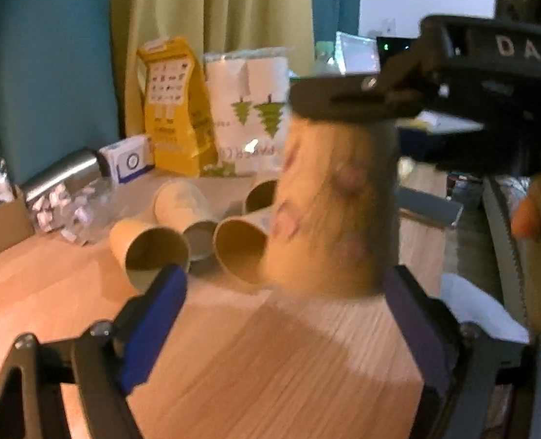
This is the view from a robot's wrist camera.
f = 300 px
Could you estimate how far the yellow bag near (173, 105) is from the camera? 49 centimeters
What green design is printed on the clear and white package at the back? Tree shapes
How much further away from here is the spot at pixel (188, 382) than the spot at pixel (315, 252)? 7 centimeters
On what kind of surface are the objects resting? The objects are resting on a light brown wooden tabletop.
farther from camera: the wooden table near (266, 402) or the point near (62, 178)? the point near (62, 178)
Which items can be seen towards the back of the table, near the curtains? A yellow bag, a package with white contents, and a small white box
